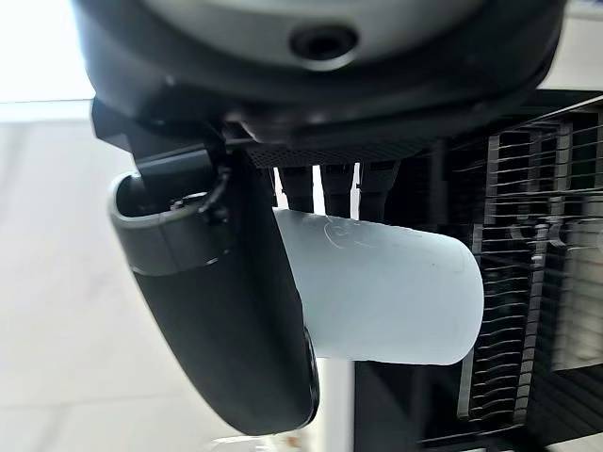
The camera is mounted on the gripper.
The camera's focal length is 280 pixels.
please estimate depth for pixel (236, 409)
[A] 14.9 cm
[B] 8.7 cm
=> B
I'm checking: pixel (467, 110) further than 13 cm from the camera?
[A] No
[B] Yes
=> A
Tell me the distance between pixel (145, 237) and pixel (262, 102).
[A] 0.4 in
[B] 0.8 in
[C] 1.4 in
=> C
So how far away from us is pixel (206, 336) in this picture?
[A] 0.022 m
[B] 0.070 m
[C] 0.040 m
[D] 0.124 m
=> B
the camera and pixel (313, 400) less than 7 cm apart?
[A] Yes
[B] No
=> B
